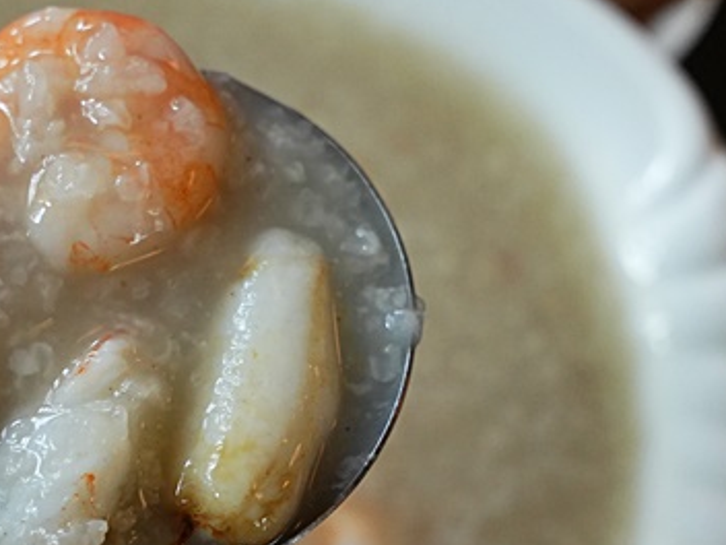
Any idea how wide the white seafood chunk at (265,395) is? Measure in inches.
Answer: 0.7 inches
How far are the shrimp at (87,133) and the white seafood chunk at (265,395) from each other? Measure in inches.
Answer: 1.6 inches
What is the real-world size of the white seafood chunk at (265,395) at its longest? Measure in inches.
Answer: 1.5 inches
